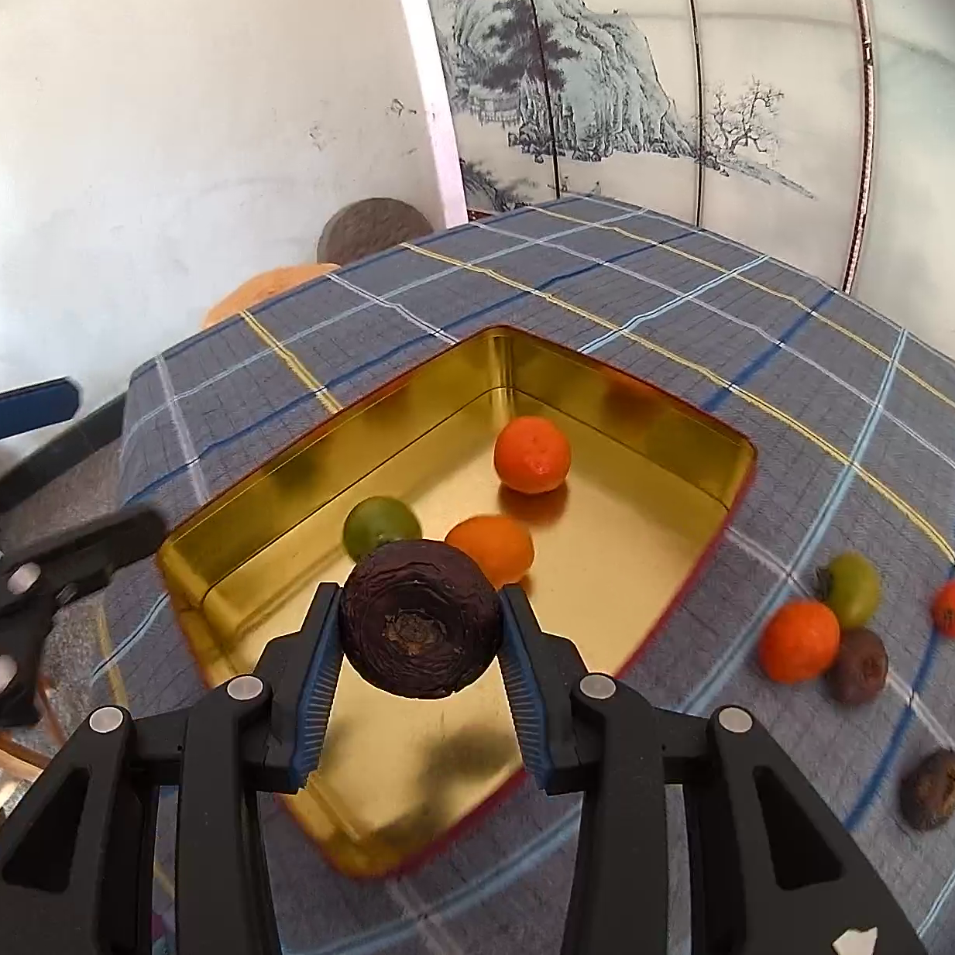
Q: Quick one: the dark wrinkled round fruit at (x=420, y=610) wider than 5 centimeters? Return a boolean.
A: False
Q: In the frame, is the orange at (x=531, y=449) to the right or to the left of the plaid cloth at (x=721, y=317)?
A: Left
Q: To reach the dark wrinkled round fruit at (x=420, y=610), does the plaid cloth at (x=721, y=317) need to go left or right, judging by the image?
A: Left
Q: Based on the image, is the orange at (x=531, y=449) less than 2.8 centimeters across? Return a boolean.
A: False
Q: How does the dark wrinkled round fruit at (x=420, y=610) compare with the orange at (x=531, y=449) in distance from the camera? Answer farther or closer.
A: Closer
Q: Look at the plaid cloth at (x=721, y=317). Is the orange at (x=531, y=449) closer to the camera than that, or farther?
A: Closer
